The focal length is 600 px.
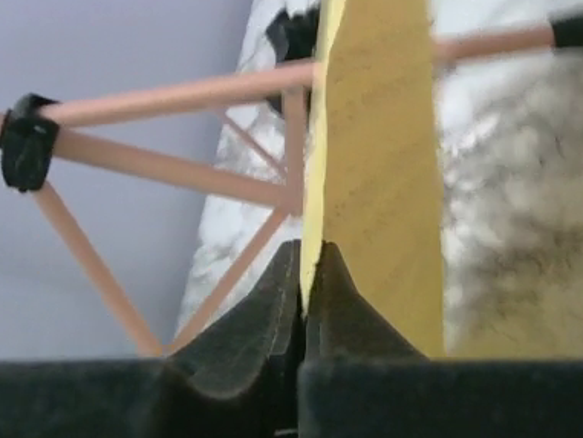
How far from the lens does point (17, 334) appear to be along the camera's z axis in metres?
0.84

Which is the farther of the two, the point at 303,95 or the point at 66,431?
the point at 303,95

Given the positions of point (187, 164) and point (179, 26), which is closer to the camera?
point (187, 164)

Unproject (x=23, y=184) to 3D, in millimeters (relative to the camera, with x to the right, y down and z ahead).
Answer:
(-156, -21, 360)

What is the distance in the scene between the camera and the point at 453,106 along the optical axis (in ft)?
1.22

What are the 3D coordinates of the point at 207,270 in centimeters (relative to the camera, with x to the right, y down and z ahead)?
(-10.6, 6.4, 78.4)

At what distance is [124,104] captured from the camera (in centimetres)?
33.4

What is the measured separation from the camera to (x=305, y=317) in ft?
0.32

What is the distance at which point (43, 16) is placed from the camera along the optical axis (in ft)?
2.74

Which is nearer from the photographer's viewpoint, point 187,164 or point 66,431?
point 66,431

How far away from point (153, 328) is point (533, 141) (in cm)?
71.6

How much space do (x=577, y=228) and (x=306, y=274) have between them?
0.19m

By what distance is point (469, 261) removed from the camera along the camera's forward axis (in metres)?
0.33

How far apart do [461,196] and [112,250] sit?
2.114ft

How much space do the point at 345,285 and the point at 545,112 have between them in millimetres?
231

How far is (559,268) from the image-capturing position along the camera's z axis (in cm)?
27.1

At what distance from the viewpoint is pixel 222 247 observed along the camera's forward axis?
745 millimetres

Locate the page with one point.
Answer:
[380,98]
